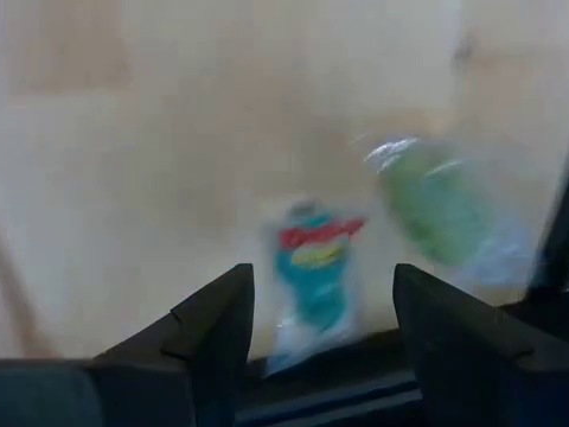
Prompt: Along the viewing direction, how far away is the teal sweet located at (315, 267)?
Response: 14.0 cm

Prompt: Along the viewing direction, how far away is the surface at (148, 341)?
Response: 6.3 cm

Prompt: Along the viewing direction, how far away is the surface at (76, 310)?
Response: 12.8 cm

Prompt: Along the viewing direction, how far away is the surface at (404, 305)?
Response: 9.6 cm

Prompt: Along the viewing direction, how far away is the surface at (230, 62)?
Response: 10.0 cm

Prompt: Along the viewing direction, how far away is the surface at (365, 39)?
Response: 10.4 cm

